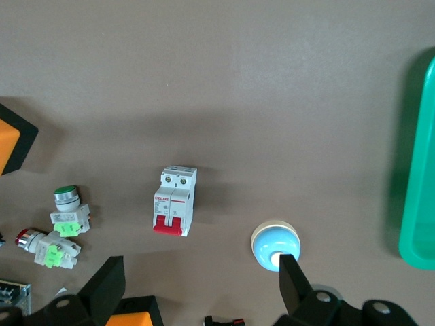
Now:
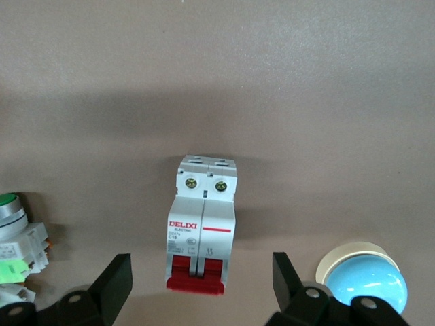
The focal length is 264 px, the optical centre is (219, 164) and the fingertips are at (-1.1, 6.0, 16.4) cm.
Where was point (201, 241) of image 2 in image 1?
[170, 207]
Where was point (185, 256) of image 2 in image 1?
[163, 215]
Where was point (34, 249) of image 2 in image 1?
[83, 218]
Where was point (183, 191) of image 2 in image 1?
[164, 184]
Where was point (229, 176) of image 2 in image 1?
[187, 176]
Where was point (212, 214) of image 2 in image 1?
[176, 194]
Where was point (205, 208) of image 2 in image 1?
[174, 191]
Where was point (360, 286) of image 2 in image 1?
[271, 244]
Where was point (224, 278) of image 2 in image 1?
[182, 227]
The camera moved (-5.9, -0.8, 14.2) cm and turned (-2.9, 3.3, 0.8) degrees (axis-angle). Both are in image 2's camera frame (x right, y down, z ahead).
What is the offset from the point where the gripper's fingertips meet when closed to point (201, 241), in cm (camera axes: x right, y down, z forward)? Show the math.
Match in image 1: (170, 207)
Lens distortion: small
Corrected for the turn = (170, 207) rotated by (2.9, -3.3, -0.8) degrees = (155, 195)
Disparity in x = 155 - 201 = -46 px
Pixels from centre = 155 - 219 = -64 px
Depth = (focal length × move right - pixels from centre × move ahead) / disparity = (264 × (-5.9) - (-64) × 14.2) / (-46) = (-1557.6 - (-908.8)) / (-46) = -648.8 / (-46) = 14.1 cm
Right of the camera = (x - centre x) × depth / focal length = (201 - 219) × 14.1 / 264 = -1.0 cm
Down from the camera = (y - centre y) × depth / focal length = (241 - 164) × 14.1 / 264 = 4.1 cm
Offset = (right, down, depth) - fingertips = (-1.0, 4.1, 14.1) - (-1.1, 6.0, 16.4) = (0.1, -1.9, -2.3) cm
Between the fingers? no
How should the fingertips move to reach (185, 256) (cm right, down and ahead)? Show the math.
Match in image 1: (163, 215)
Lens distortion: small
Corrected for the turn = (163, 215) rotated by (2.9, -3.3, -0.8) degrees = (148, 203)
Disparity in y = 203 - 256 = -53 px
Pixels from centre = 203 - 164 = 39 px
Depth = (focal length × move down - pixels from centre × move ahead) / disparity = (264 × (-0.8) - 39 × 14.2) / (-53) = (-211.2 - 553.8) / (-53) = -765 / (-53) = 14.4 cm
Right of the camera = (x - centre x) × depth / focal length = (185 - 219) × 14.4 / 264 = -1.9 cm
Down from the camera = (y - centre y) × depth / focal length = (256 - 164) × 14.4 / 264 = 5.0 cm
Offset = (right, down, depth) - fingertips = (-1.9, 5.0, 14.4) - (-1.1, 6.0, 16.4) = (-0.8, -1.0, -2.0) cm
Between the fingers? maybe
